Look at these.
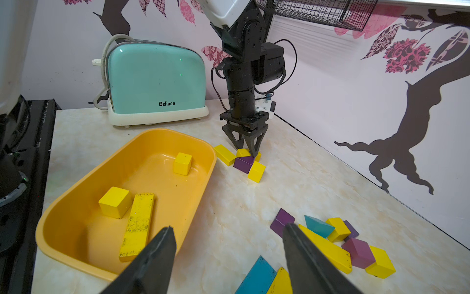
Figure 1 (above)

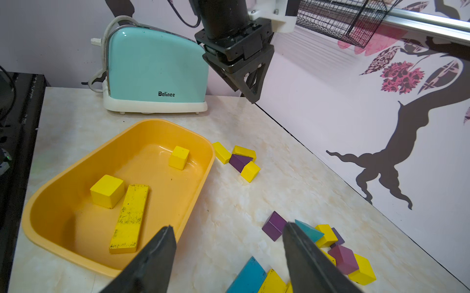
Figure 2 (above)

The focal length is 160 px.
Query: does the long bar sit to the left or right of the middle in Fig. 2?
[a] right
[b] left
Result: b
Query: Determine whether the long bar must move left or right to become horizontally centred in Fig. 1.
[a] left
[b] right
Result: a
